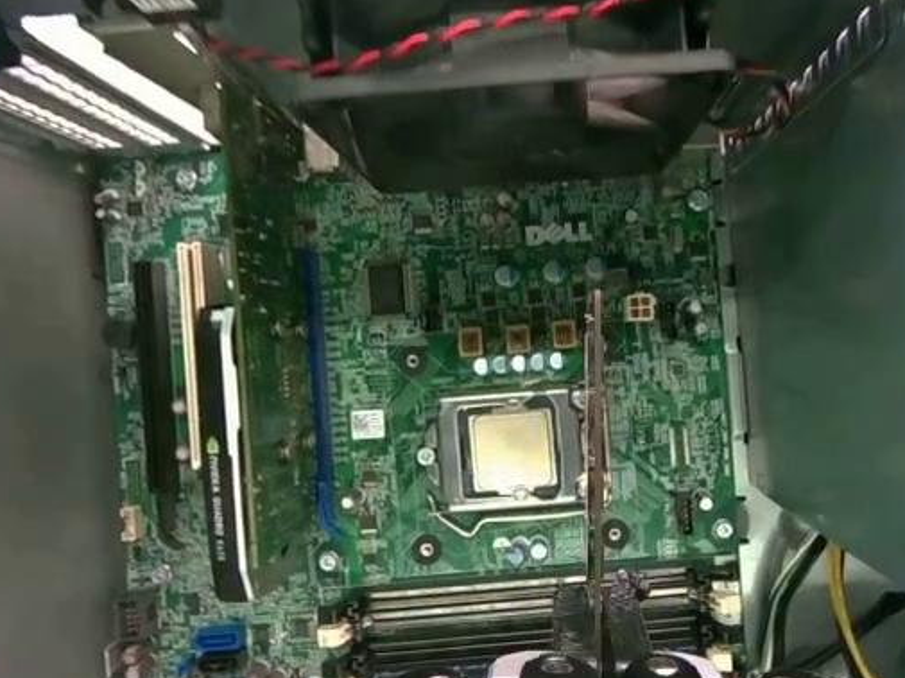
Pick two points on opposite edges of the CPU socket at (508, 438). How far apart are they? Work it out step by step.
Real size ≈ 4.5 cm
Edges: (505, 394), (513, 508)
Size in the image = √((513 − 505)² + (508 − 394)²) = 114 px
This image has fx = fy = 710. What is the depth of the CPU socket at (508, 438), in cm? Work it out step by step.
Depth = focal length × real size ÷ size in the image = 710 × 4.5 ÷ 114 = 28.0 cm
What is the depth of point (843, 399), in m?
0.199
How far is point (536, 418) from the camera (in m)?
0.280
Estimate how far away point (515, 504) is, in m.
0.280
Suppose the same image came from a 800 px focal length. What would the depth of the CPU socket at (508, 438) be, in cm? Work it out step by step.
Depth = focal length × real size ÷ size in the image = 800 × 4.5 ÷ 114 = 31.6 cm
